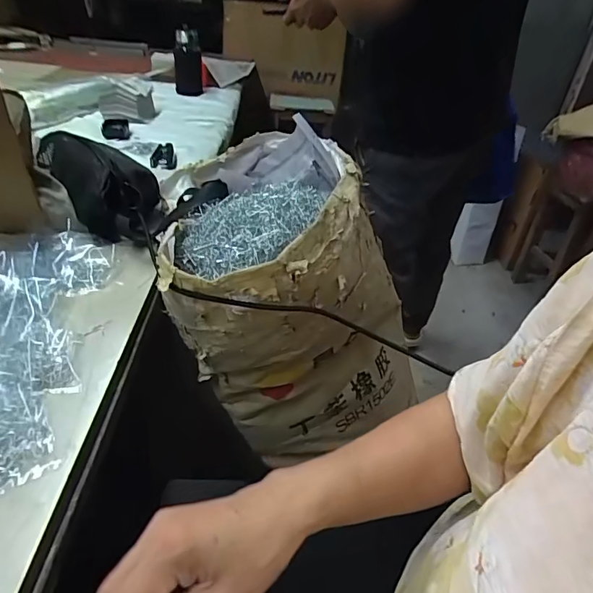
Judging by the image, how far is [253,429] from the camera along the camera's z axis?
2.265 ft

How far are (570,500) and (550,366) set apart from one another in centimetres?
7.0

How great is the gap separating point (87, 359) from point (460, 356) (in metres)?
1.660

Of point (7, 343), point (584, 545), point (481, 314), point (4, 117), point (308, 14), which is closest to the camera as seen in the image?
point (584, 545)

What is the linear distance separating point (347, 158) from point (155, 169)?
0.422 meters

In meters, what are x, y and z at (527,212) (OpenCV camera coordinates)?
(1.014, -0.367, 1.976)

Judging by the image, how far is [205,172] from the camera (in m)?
0.738

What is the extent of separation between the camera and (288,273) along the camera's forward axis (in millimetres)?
453

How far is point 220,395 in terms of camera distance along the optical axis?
63.8 cm

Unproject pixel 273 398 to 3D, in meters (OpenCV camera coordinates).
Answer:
(-0.033, 0.147, 0.645)

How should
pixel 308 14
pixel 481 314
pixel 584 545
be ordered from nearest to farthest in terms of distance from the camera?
pixel 584 545 < pixel 308 14 < pixel 481 314

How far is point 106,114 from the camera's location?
1.069m

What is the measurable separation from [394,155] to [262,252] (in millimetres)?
587

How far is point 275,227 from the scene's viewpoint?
19.18 inches

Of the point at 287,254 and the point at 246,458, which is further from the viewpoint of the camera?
the point at 246,458

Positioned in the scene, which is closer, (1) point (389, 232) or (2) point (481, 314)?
(1) point (389, 232)

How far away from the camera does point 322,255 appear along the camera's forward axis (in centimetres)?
48.7

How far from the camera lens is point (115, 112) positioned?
3.504 ft

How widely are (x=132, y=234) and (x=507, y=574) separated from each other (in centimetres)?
53.7

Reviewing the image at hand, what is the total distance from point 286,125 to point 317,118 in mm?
280

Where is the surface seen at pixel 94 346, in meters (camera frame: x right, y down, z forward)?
(-0.202, 0.050, 0.450)

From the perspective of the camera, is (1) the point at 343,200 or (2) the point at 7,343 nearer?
(2) the point at 7,343

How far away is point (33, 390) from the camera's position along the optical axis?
38.6cm
